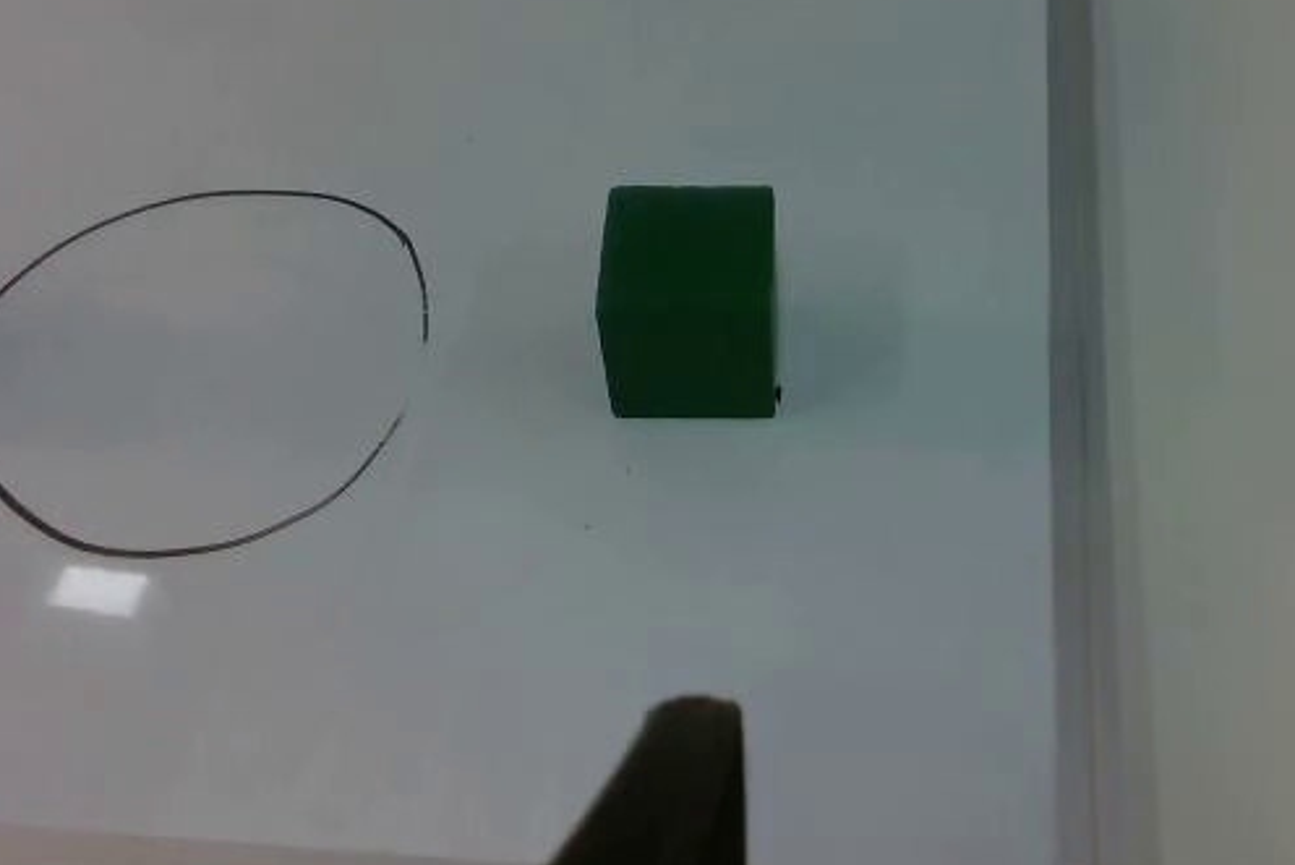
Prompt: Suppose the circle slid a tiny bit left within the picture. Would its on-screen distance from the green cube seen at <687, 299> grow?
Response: yes

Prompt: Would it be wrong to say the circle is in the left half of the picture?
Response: no

